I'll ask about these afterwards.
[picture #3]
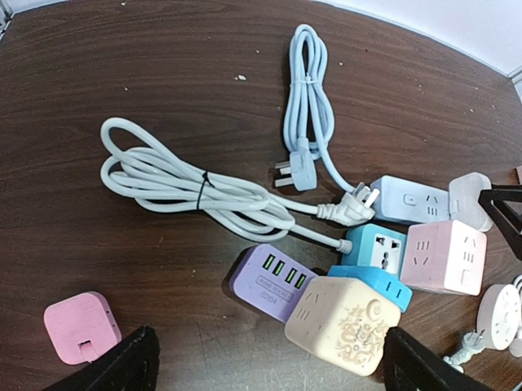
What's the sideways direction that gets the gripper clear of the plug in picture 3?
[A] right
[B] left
[B]
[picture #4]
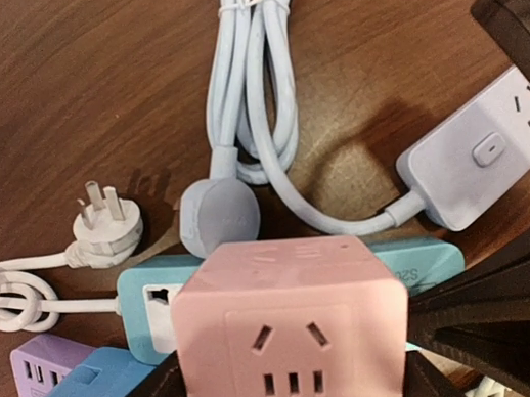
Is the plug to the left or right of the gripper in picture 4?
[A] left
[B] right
[A]
